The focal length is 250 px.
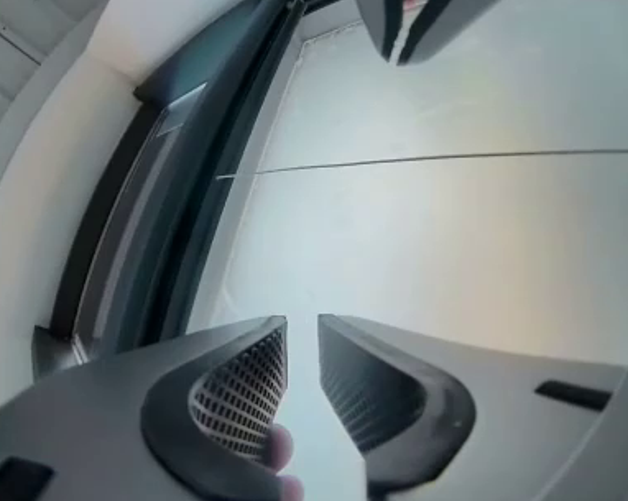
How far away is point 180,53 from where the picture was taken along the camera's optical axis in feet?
1.582

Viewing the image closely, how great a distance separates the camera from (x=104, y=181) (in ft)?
2.163

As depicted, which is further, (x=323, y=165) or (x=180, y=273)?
(x=323, y=165)

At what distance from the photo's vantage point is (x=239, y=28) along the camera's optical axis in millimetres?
395

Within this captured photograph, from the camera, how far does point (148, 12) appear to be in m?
0.373

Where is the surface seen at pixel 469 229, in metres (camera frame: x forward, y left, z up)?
(0.171, -0.117, 0.013)

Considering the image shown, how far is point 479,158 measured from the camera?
0.176 m

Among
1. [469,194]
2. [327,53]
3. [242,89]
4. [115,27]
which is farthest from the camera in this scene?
[115,27]

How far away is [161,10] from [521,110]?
76.3 centimetres

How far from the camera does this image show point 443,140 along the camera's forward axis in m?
0.196

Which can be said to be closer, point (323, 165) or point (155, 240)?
point (155, 240)

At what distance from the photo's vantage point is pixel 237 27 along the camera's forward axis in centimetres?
39.0

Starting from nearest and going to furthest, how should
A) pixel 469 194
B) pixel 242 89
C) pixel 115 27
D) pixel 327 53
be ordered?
pixel 469 194 < pixel 242 89 < pixel 327 53 < pixel 115 27

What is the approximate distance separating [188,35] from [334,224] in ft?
2.225

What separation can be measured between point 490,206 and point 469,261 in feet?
0.153

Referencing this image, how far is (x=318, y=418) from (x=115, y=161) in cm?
94.0

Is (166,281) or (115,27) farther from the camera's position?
(115,27)

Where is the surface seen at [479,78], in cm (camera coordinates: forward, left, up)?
(18.6, -17.2, 16.7)

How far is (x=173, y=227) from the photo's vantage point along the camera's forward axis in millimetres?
200

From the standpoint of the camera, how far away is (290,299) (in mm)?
237

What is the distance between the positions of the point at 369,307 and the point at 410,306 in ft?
0.105

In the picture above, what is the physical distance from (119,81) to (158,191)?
87.5 centimetres

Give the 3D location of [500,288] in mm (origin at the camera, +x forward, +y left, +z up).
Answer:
(151, -127, -30)
